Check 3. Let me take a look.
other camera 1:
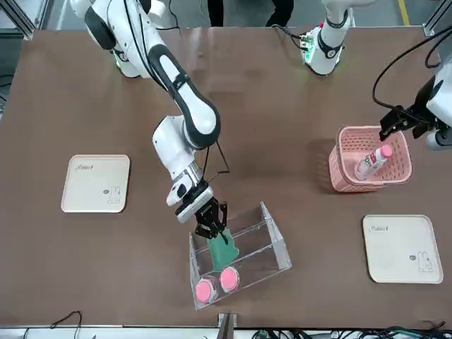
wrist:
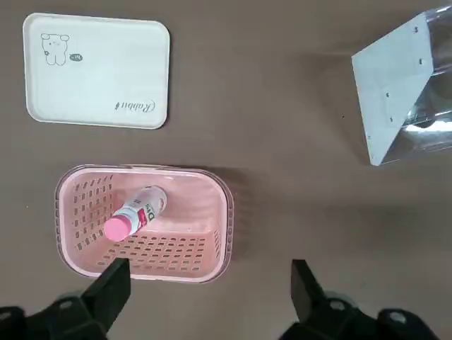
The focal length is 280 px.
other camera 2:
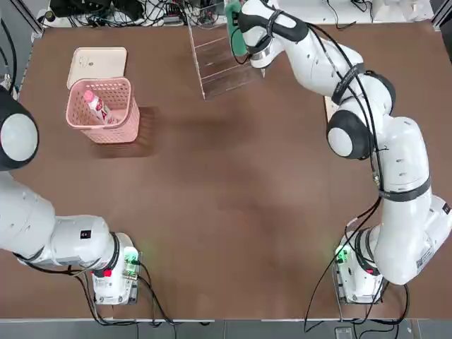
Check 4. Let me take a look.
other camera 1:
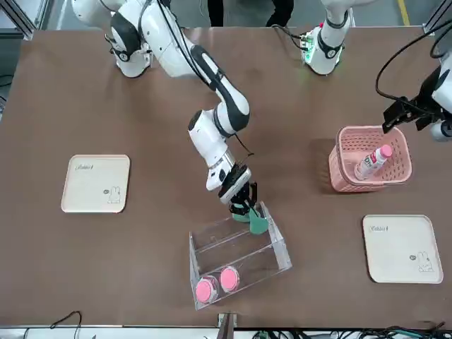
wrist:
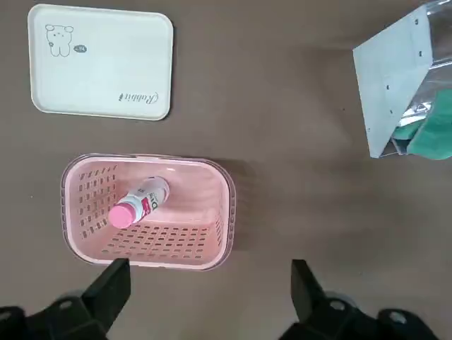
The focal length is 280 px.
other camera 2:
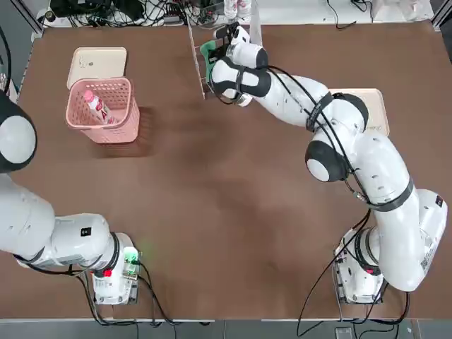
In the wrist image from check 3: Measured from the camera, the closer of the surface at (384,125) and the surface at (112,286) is the surface at (112,286).
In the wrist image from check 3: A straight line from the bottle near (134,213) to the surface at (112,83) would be 0.307 m long.
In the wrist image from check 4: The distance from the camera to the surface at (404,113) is 0.467 m.
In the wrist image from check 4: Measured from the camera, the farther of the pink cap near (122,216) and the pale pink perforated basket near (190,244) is the pale pink perforated basket.
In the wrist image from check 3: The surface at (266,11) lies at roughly 0.568 m from the camera.
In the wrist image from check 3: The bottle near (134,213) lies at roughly 0.458 m from the camera.
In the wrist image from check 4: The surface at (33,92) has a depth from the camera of 0.603 m.
